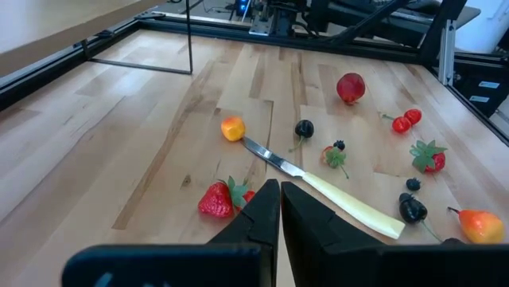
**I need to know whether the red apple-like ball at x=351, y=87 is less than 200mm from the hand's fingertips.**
No

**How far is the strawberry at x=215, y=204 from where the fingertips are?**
The fingertips are 13.9cm from the strawberry at x=215, y=204.

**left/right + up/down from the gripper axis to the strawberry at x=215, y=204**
You'd move 4.9cm to the left and 7.5cm down.

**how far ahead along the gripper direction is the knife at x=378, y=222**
Roughly 11.0cm.

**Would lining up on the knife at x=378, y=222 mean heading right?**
Yes

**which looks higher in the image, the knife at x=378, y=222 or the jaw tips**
The jaw tips are higher in the image.

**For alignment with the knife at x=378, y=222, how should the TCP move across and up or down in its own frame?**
The gripper should go 10.7cm to the right and 9.7cm down.

